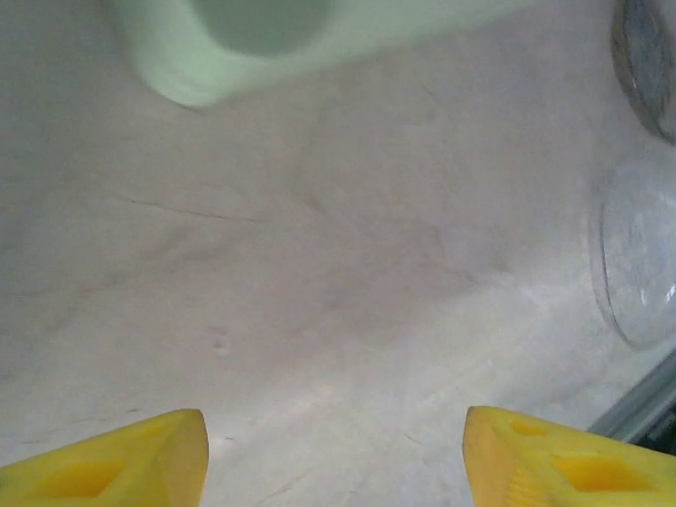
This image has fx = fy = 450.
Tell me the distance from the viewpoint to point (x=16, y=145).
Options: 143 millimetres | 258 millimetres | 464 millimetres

143 millimetres

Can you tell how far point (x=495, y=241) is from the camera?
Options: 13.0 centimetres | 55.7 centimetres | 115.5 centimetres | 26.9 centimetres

26.9 centimetres

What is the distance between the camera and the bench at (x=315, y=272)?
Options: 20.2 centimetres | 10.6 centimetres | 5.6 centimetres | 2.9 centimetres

20.2 centimetres

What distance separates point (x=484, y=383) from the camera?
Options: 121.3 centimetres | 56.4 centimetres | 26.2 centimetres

26.2 centimetres

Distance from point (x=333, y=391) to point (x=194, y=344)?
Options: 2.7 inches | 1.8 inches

2.7 inches

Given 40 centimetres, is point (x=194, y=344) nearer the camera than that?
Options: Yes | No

Yes

